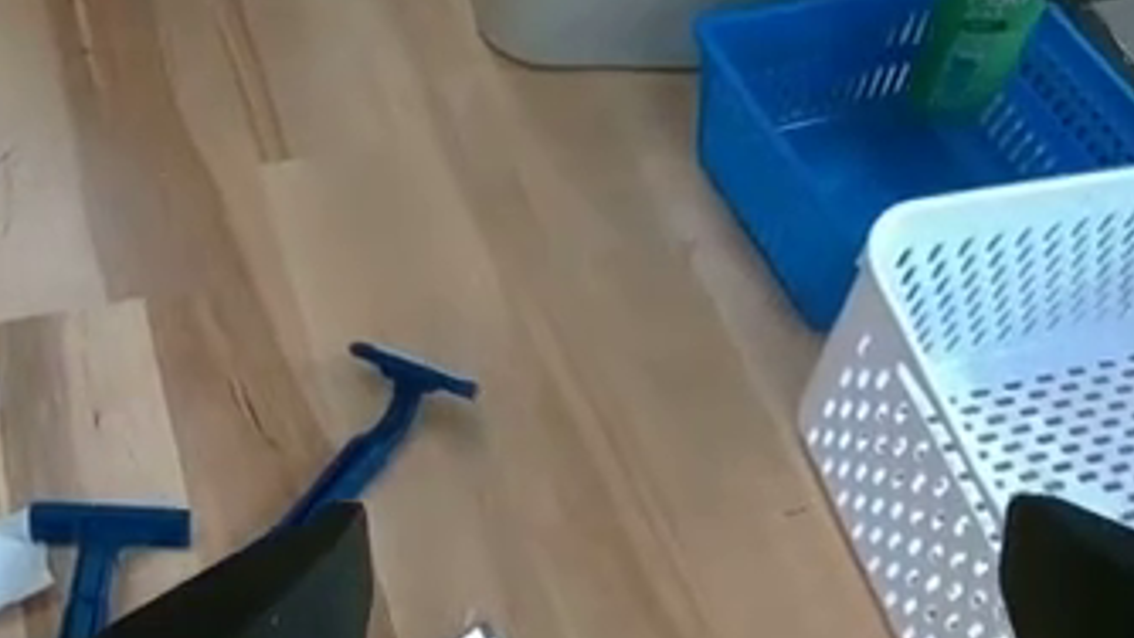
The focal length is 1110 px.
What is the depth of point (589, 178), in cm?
40.3
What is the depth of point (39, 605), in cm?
28.0
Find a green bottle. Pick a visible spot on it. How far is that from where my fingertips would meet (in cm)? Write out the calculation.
Where the fingertips would meet: at (713, 540), depth ≈ 10.9 cm
Green bottle: at (982, 22), depth ≈ 39.9 cm
Forward = object depth − fingertip depth = 39.9 − 10.9 = 29.0 cm
Right of the fingertips ≈ 12.6 cm
Down from the fingertips ≈ -13.8 cm
Total distance = √(forward² + right² + down²) = √(29.0² + 12.6² + (-13.8)²) = 34.5 cm
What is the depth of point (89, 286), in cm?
33.5
